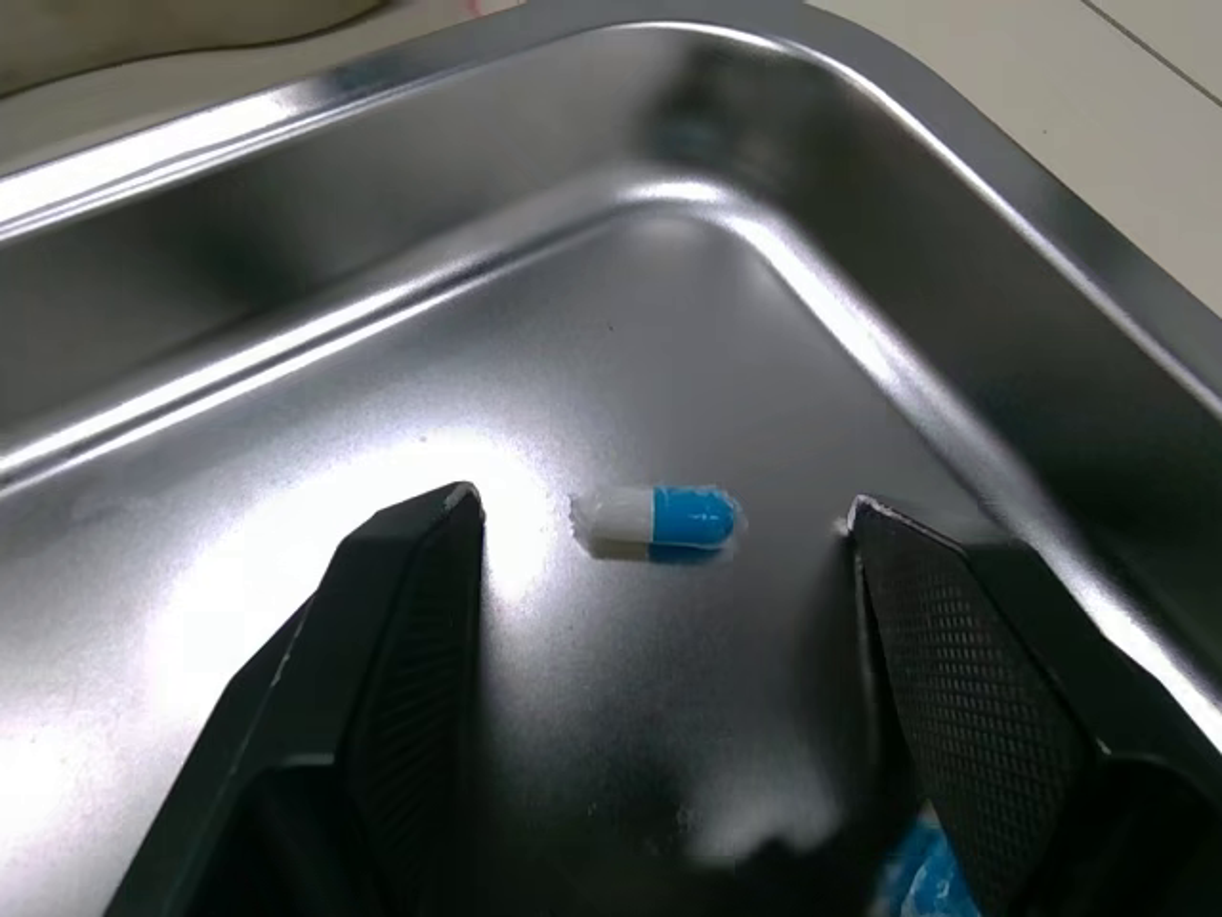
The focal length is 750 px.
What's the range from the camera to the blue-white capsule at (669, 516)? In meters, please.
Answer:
0.101 meters.
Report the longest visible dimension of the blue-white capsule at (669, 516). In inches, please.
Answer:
0.9 inches.
